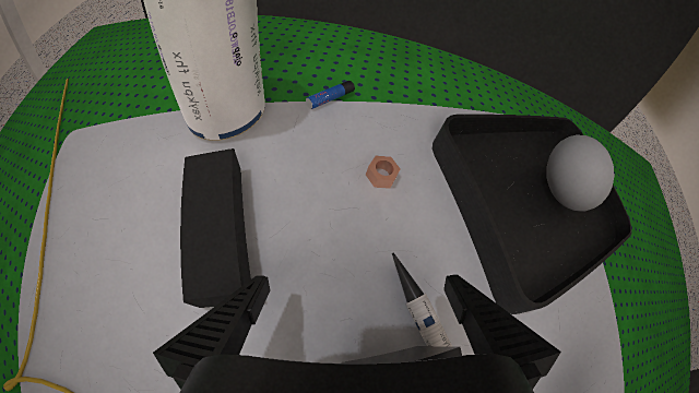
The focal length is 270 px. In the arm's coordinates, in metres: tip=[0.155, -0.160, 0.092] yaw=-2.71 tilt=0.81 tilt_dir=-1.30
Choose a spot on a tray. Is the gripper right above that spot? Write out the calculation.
Tray: pixel (523, 207)
Where the gripper would land, going straight down: (343, 299)
Gap right in the image ≈ 0.146 m
Gap up in the image ≈ 0.065 m
Image right, in the arm's axes = (cos(yaw), sin(yaw)) = (cos(-2.71), sin(-2.71)) = (-0.908, -0.418)
Image up, in the arm's axes = (-sin(yaw), cos(yaw)) = (0.418, -0.908)
Move = gap right × image right + gap up × image up = 0.146 × (-0.908, -0.418) + 0.065 × (0.418, -0.908) = (-0.105, -0.120) m
Goal = tip + move = (0.155, -0.160) + (-0.105, -0.120) = (0.050, -0.280) m
Length of the move = √((-0.105)² + (-0.120)²) = 0.159 m
Lined up (within 0.02 m)? 0.159 ≥ 0.02, so no
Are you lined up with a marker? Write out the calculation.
Marker: pixel (421, 309)
Where the gripper would land, going straight down: (343, 299)
Gap right in the image ≈ 0.040 m
Gap up in the image ≈ -0.007 m
Image right, in the arm's axes = (cos(yaw), sin(yaw)) = (cos(-2.71), sin(-2.71)) = (-0.908, -0.418)
Image up, in the arm's axes = (-sin(yaw), cos(yaw)) = (0.418, -0.908)
Move = gap right × image right + gap up × image up = 0.040 × (-0.908, -0.418) + (-0.007) × (0.418, -0.908) = (-0.039, -0.010) m
Goal = tip + move = (0.155, -0.160) + (-0.039, -0.010) = (0.116, -0.170) m
Length of the move = √((-0.039)² + (-0.010)²) = 0.040 m
Lined up (within 0.02 m)? 0.040 ≥ 0.02, so no
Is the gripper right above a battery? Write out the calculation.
Battery: pixel (330, 94)
Where the gripper would land, going straight down: (343, 299)
Gap right in the image ≈ -0.014 m
Gap up in the image ≈ 0.154 m
Image right, in the arm's axes = (cos(yaw), sin(yaw)) = (cos(-2.71), sin(-2.71)) = (-0.908, -0.418)
Image up, in the arm's axes = (-sin(yaw), cos(yaw)) = (0.418, -0.908)
Move = gap right × image right + gap up × image up = -0.014 × (-0.908, -0.418) + 0.154 × (0.418, -0.908) = (0.077, -0.134) m
Goal = tip + move = (0.155, -0.160) + (0.077, -0.134) = (0.232, -0.294) m
Length of the move = √(0.077² + (-0.134)²) = 0.155 m
Lined up (within 0.02 m)? 0.155 ≥ 0.02, so no
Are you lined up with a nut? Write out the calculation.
Nut: pixel (387, 167)
Where the gripper would land, going straight down: (343, 299)
Gap right in the image ≈ 0.029 m
Gap up in the image ≈ 0.089 m
Image right, in the arm's axes = (cos(yaw), sin(yaw)) = (cos(-2.71), sin(-2.71)) = (-0.908, -0.418)
Image up, in the arm's axes = (-sin(yaw), cos(yaw)) = (0.418, -0.908)
Move = gap right × image right + gap up × image up = 0.029 × (-0.908, -0.418) + 0.089 × (0.418, -0.908) = (0.011, -0.093) m
Goal = tip + move = (0.155, -0.160) + (0.011, -0.093) = (0.166, -0.253) m
Length of the move = √(0.011² + (-0.093)²) = 0.094 m
Lined up (within 0.02 m)? 0.094 ≥ 0.02, so no
